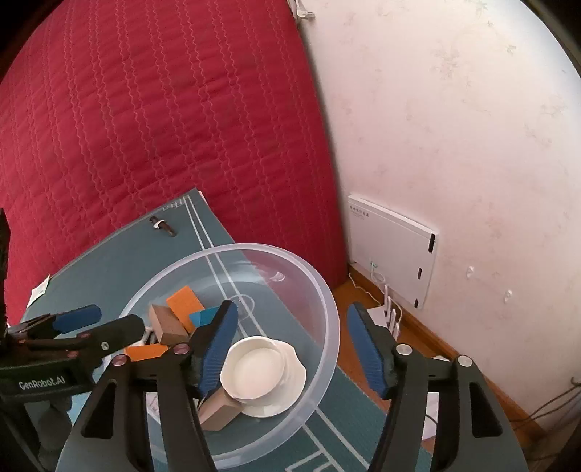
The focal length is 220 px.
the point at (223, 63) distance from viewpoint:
48.5 cm
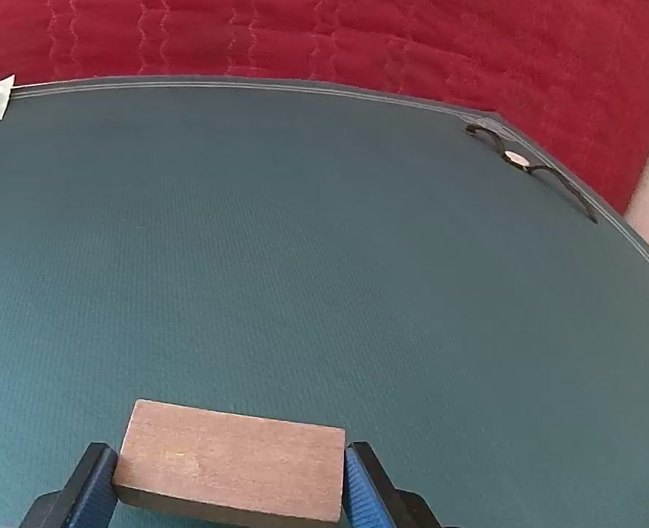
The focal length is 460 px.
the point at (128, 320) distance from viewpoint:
17.4 cm
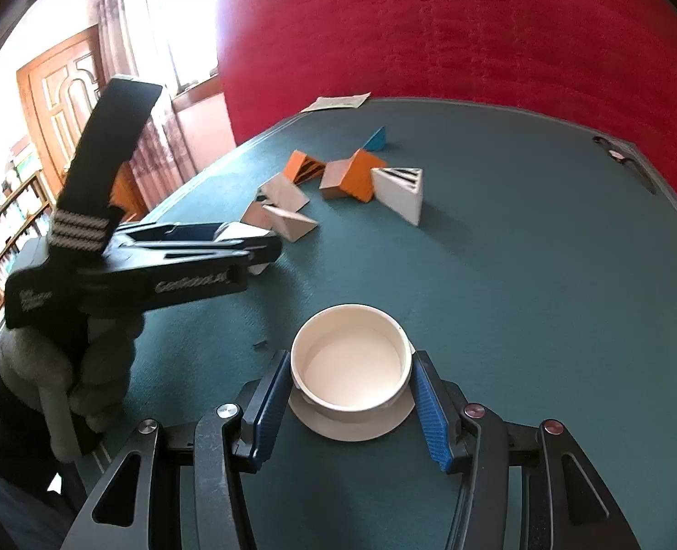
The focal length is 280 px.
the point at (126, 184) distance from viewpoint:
178.1 cm
